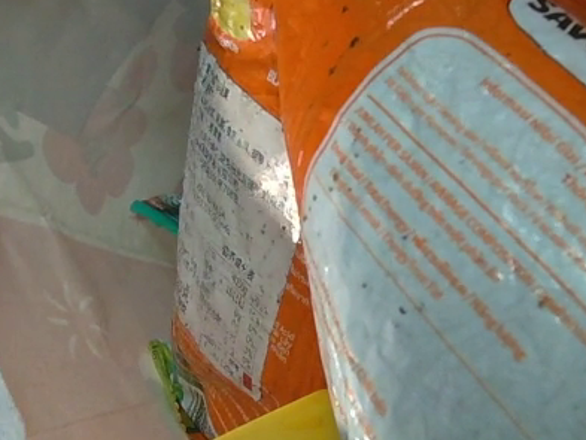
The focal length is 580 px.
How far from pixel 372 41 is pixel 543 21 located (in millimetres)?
21

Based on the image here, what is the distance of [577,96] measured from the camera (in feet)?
0.20

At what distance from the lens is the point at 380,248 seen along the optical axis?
6.6 centimetres

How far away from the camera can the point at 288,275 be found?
0.11 m

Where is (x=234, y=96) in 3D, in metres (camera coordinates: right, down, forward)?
(-0.010, -0.022, 0.106)

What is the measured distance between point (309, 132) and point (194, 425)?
10.1 cm

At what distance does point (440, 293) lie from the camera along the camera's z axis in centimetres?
6.1

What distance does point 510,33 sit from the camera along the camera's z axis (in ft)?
0.21

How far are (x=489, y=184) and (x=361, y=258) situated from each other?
1.7 cm

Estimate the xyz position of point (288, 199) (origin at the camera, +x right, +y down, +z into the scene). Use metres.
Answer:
(-0.001, -0.004, 0.101)

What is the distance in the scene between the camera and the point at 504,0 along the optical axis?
0.07 m

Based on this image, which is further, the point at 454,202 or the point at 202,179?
the point at 202,179

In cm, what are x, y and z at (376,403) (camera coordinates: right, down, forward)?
(0.9, 2.0, 6.3)

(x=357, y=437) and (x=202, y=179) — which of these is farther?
(x=202, y=179)

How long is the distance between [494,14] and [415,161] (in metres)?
0.02

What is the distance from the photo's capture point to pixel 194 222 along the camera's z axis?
127mm

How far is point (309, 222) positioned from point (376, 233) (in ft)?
0.03

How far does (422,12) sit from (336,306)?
0.04 meters

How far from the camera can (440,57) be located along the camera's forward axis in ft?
0.22

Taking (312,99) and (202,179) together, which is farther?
(202,179)

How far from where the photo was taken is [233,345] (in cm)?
12.5
